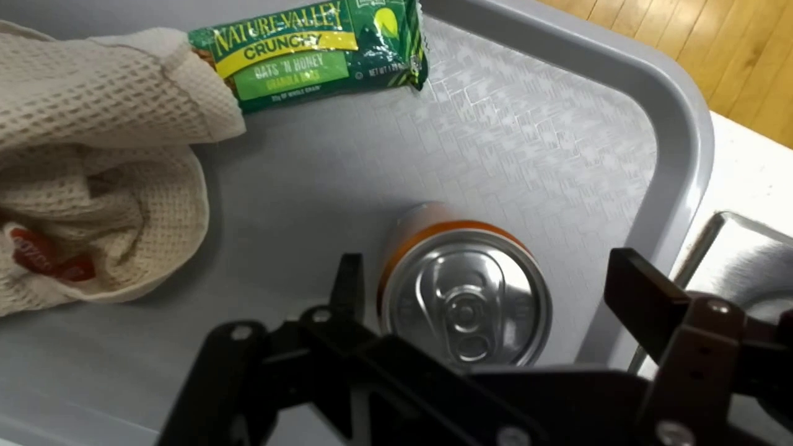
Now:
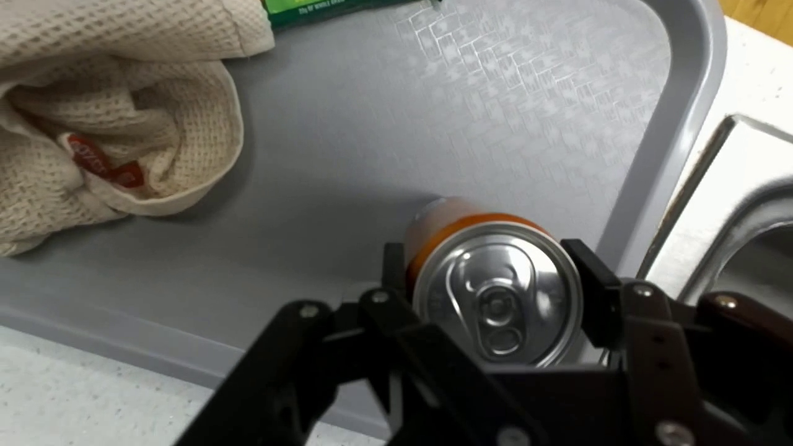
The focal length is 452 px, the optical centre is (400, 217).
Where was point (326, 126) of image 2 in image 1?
[298, 210]
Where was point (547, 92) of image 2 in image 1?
[530, 183]
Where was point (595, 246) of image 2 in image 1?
[580, 344]
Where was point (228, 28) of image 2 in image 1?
[193, 118]
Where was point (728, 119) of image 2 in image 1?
[718, 216]
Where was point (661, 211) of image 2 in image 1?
hidden
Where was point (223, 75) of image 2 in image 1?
[190, 160]
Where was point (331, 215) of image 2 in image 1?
[300, 302]
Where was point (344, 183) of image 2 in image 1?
[316, 269]
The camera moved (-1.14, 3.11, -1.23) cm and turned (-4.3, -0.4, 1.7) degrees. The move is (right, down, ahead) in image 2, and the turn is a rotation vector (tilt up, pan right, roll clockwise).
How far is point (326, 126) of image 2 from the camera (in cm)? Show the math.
Match in image 1: (298, 210)
Lens distortion: small
Corrected for the turn = (298, 210) rotated by (4.3, 0.4, -1.7) degrees = (300, 179)
Shift in y = 179 − 126 = 53 px
Pixels from centre = 179 − 217 = -38 px
Depth = (focal length × move down − pixels from centre × move ahead) ÷ shift = (452 × 3.11 − (-38) × (-1.23)) ÷ 53 = (1405.72 − 46.74) ÷ 53 = 1358.98 ÷ 53 = 25.6 cm
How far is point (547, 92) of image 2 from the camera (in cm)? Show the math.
Match in image 1: (530, 183)
Lens distortion: small
Corrected for the turn = (530, 183) rotated by (4.3, 0.4, -1.7) degrees = (533, 145)
Shift in y = 145 − 92 = 53 px
Pixels from centre = 145 − 217 = -72 px
Depth = (focal length × move down − pixels from centre × move ahead) ÷ shift = (452 × 3.11 − (-72) × (-1.23)) ÷ 53 = (1405.72 − 88.56) ÷ 53 = 1317.16 ÷ 53 = 24.9 cm
